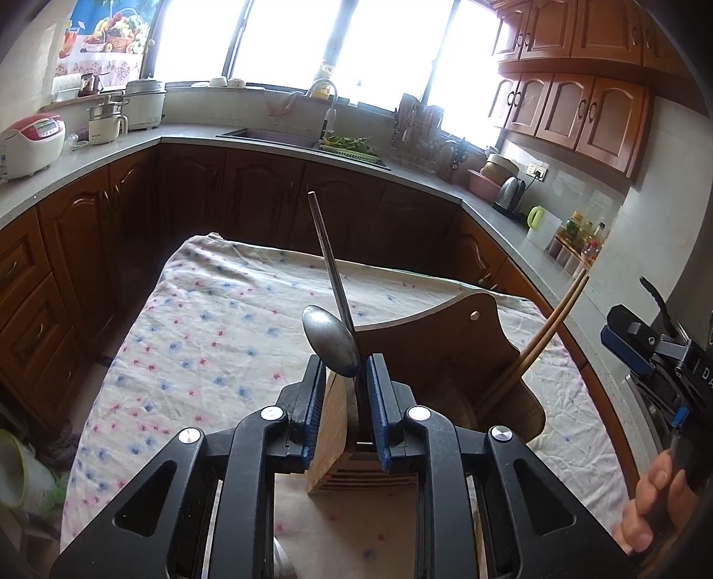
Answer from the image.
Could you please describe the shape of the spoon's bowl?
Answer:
The spoon's bowl is a rounded oval.
Is the distance from the camera to the wooden utensil holder at pixel <450, 356> smaller than the distance from the camera to the cloth-covered table at pixel <214, 321>? Answer in JSON.
Answer:
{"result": true}
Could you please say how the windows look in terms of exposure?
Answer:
Very bright and overexposed
Estimate the distance between the camera and the grey counter at pixel <133, 147>. Give it in centimeters. Roughly is fine. Answer in JSON.
Answer:
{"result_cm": 72}
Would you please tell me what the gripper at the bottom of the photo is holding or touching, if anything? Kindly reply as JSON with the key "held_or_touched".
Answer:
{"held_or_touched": "metal spoon"}
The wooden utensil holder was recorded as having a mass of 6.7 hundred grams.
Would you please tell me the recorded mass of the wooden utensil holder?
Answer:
6.7 hundred grams
